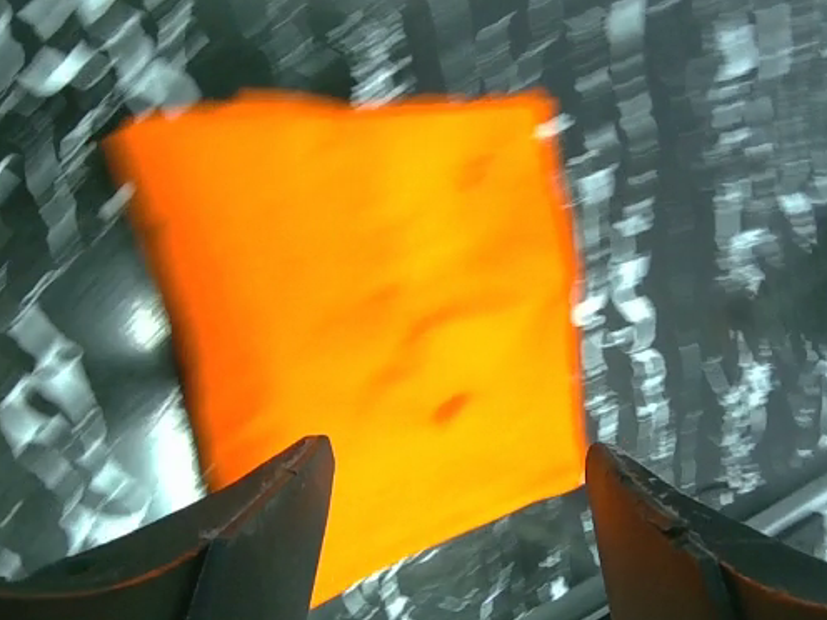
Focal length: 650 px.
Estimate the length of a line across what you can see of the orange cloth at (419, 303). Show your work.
True size ≈ 20.5 cm
Edges: (184, 375), (575, 256)
Size in pixels = √((575 - 184)² + (375 - 256)²) = 409 px
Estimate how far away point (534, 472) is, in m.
0.353
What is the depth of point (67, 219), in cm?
23.8
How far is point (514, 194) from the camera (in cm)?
32.2
